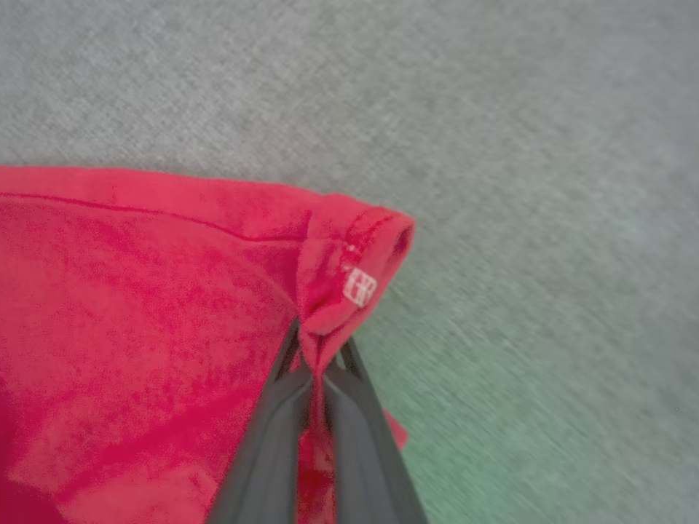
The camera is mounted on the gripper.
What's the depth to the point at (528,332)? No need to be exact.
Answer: 5 inches
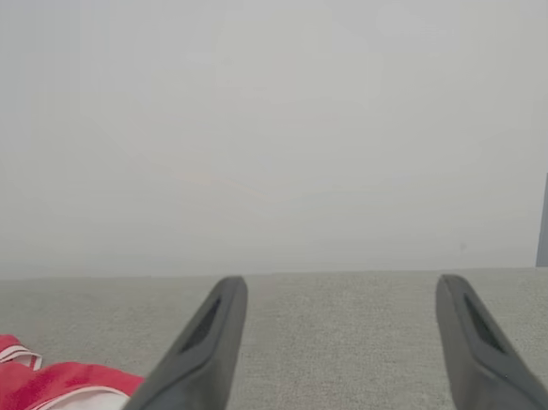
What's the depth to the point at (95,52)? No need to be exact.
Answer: 24 inches
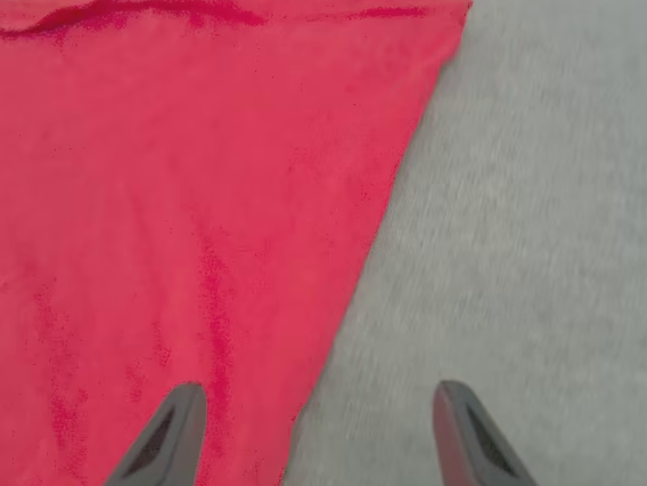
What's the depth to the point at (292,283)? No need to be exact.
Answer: 9 inches
